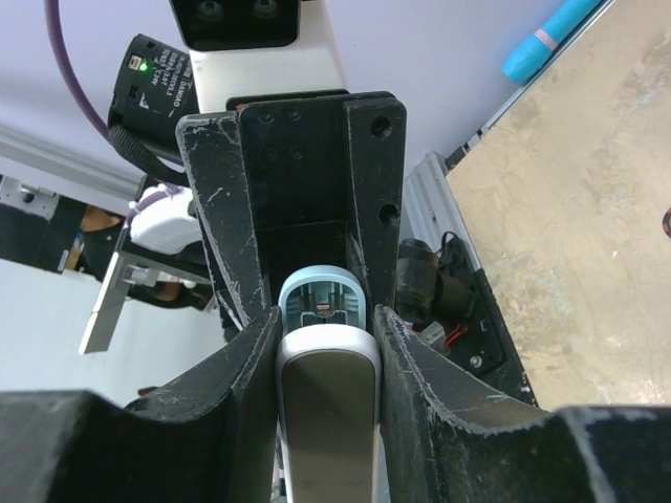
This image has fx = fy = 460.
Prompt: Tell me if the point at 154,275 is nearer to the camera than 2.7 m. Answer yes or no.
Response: Yes.

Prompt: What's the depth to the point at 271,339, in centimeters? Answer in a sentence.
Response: The estimated depth of the point at 271,339 from the camera is 11.4 cm.

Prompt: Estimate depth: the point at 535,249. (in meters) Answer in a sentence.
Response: The point at 535,249 appears at a camera distance of 0.538 m.

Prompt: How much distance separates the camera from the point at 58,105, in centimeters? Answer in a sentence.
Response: The point at 58,105 has a depth from the camera of 64.5 cm.

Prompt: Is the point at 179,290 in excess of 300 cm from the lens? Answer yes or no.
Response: No.

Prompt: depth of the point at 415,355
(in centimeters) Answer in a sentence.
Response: In camera coordinates, the point at 415,355 has a depth of 10.2 cm.

